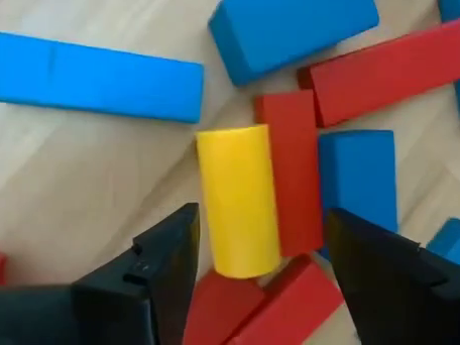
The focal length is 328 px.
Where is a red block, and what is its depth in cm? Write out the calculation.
Pixel: (295, 164)
Opposite edges: (283, 93), (301, 253)
Apparent size = sqrt((301 - 283)^2 + (253 - 93)^2) = 161 px
Real size ≈ 7.2 cm
Depth = focal length * real size / apparent size = 328 * 7.2 / 161 = 14.7 cm
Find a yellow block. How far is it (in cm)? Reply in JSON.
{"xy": [237, 198], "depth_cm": 12.8}
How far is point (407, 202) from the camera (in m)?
0.184
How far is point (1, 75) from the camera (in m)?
0.114
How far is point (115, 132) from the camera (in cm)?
13.9
